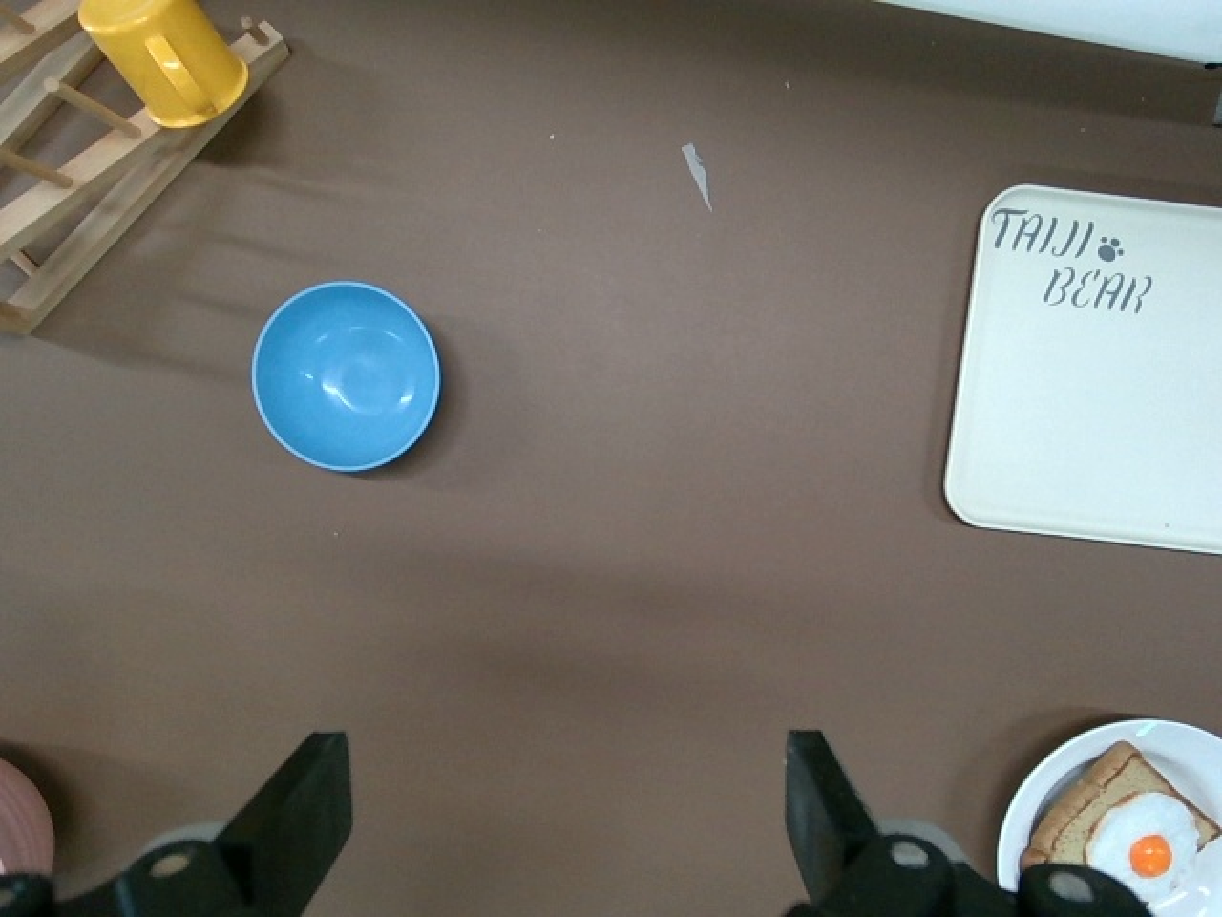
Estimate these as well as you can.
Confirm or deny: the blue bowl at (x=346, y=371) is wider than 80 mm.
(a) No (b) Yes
(b) Yes
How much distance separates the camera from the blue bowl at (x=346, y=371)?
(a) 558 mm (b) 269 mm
(a) 558 mm
